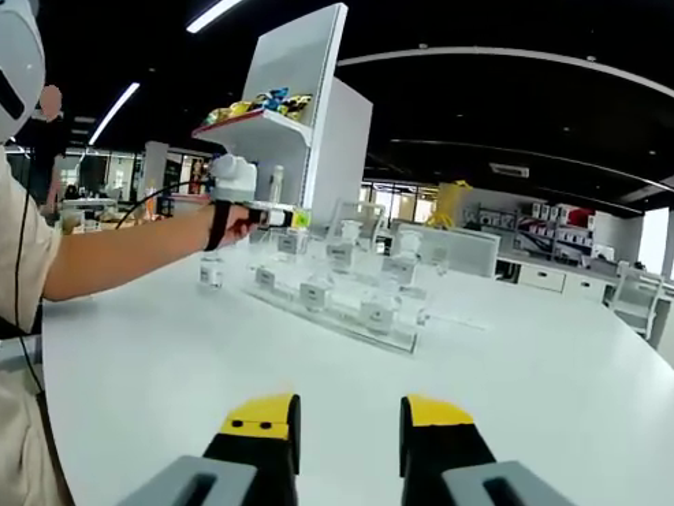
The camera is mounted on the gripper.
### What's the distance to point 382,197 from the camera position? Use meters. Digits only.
5.38

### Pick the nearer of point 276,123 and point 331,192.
point 276,123

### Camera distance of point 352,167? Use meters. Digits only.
3.60

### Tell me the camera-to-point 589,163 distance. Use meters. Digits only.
3.31

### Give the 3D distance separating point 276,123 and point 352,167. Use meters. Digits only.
2.61

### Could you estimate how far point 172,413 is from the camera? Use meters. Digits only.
0.19

